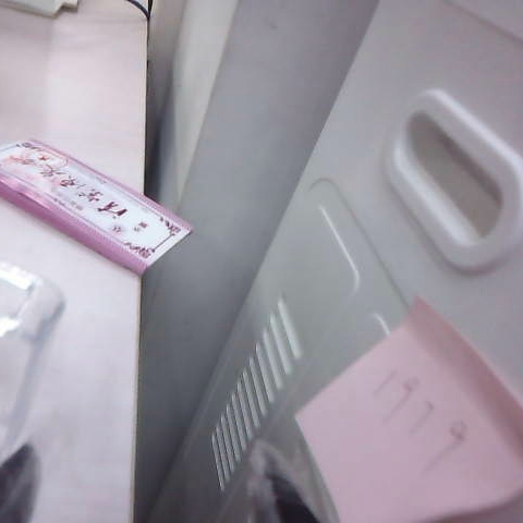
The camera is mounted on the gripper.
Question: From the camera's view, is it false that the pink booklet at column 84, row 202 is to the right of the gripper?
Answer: yes

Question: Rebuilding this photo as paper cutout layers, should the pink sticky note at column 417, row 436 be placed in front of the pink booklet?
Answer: yes

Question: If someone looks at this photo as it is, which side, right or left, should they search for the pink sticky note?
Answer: right

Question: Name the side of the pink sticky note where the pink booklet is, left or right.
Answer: left

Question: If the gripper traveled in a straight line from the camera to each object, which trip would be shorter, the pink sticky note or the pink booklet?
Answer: the pink sticky note

